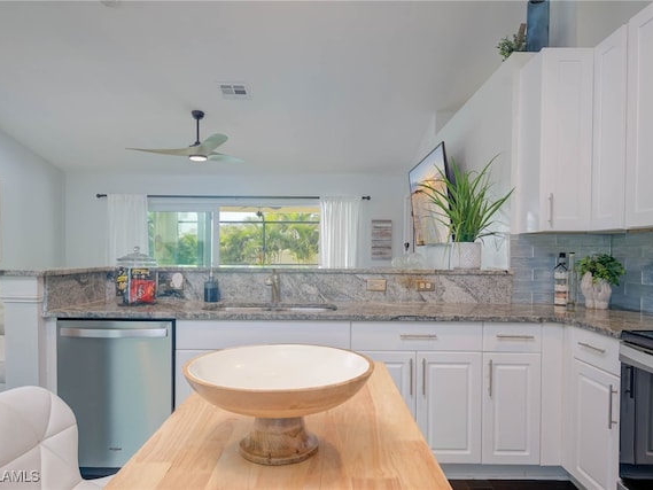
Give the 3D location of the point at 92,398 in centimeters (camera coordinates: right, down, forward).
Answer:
(-123, 81, 215)

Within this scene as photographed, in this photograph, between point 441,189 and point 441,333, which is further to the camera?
point 441,189

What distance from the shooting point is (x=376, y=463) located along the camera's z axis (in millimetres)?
699

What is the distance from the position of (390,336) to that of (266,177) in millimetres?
4521

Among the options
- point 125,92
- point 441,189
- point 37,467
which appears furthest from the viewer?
point 125,92

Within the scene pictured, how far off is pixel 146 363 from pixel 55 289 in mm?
639

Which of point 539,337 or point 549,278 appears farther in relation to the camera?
point 549,278

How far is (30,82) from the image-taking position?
13.4 ft

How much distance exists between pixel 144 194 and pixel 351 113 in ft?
11.4

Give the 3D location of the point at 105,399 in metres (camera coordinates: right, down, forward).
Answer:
(-1.16, 0.81, 2.14)

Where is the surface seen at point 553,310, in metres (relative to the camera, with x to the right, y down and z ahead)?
(1.28, 0.37, 2.30)

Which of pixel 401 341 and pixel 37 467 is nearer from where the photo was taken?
pixel 37 467

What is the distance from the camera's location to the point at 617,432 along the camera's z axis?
169 cm

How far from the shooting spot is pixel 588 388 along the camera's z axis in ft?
6.26

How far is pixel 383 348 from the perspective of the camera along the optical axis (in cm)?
216

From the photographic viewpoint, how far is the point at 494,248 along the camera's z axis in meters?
2.87

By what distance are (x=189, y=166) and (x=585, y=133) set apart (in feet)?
16.5

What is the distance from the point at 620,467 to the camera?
1.65 metres

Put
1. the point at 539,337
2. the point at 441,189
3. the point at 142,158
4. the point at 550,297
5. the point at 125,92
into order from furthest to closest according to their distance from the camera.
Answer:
the point at 142,158, the point at 125,92, the point at 441,189, the point at 550,297, the point at 539,337

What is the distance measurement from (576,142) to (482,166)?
792mm

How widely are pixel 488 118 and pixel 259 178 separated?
3.97 m

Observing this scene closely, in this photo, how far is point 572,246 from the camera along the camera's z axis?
2590 mm

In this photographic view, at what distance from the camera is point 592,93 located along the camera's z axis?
2.23m
